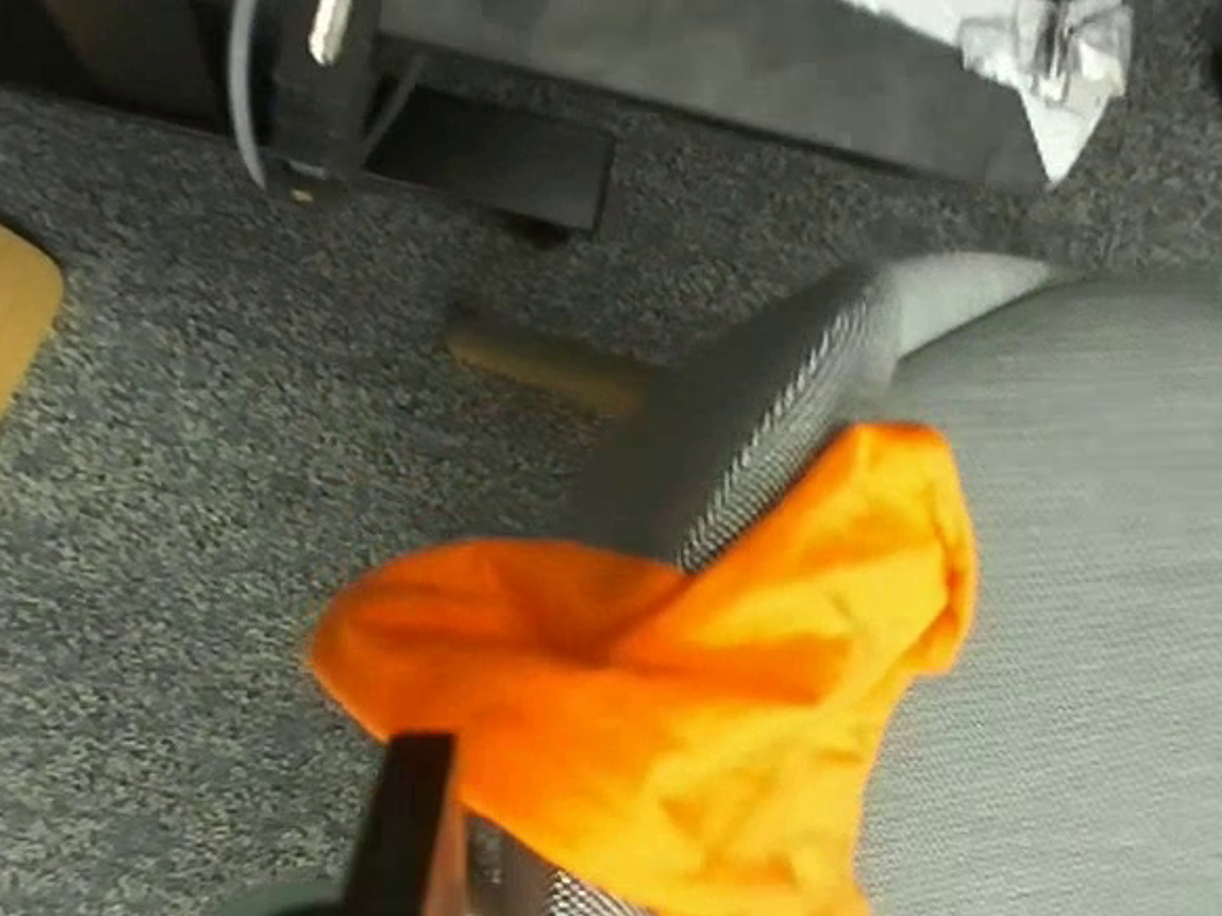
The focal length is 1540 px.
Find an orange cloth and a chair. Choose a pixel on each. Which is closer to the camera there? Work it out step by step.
Orange cloth: pixel (688, 715), depth ~ 35.0 cm
Chair: pixel (1170, 692), depth ~ 71.0 cm
Depths: 35.0 < 71.0
Closer: orange cloth
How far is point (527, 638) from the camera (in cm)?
37.5
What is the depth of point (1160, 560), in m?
0.701
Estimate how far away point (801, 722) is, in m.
0.362
